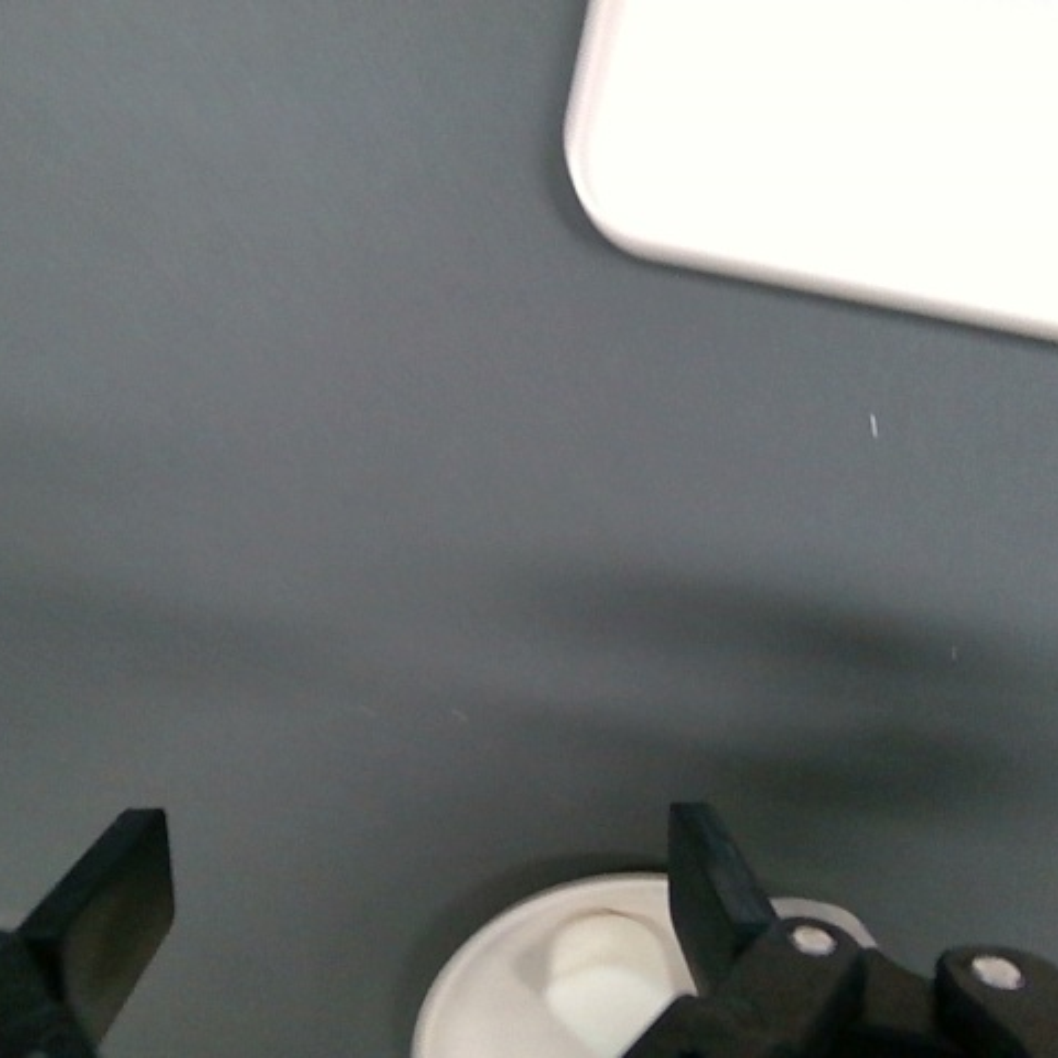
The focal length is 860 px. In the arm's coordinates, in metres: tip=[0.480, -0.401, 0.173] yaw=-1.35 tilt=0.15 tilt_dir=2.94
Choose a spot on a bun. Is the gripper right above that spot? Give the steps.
Bun: at (600, 984)
Going straight down, the gripper lands at: (478, 591)
Offset right in the image ≈ 0.053 m
Offset up in the image ≈ -0.185 m
Image right, in the arm's axes = (cos(yaw), sin(yaw)) = (cos(-1.35), sin(-1.35)) = (0.219, -0.976)
Image up, in the arm's axes = (-sin(yaw), cos(yaw)) = (0.976, 0.219)
Move = offset right × image right + offset up × image up = 0.053 × (0.219, -0.976) + (-0.185) × (0.976, 0.219) = (-0.169, -0.092) m
New position = tip + move = (0.480, -0.401) + (-0.169, -0.092) = (0.311, -0.493) m
Length of the move = √((-0.169)² + (-0.092)²) = 0.192 m
Lined up (within 0.02 m)? 0.192 ≥ 0.02, so no
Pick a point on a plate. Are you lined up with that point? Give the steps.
Plate: at (505, 1006)
Going straight down, the gripper lands at: (478, 591)
Offset right in the image ≈ 0.010 m
Offset up in the image ≈ -0.197 m
Image right, in the arm's axes = (cos(yaw), sin(yaw)) = (cos(-1.35), sin(-1.35)) = (0.219, -0.976)
Image up, in the arm's axes = (-sin(yaw), cos(yaw)) = (0.976, 0.219)
Move = offset right × image right + offset up × image up = 0.010 × (0.219, -0.976) + (-0.197) × (0.976, 0.219) = (-0.190, -0.053) m
New position = tip + move = (0.480, -0.401) + (-0.190, -0.053) = (0.290, -0.454) m
Length of the move = √((-0.190)² + (-0.053)²) = 0.197 m
Lined up (within 0.02 m)? 0.197 ≥ 0.02, so no
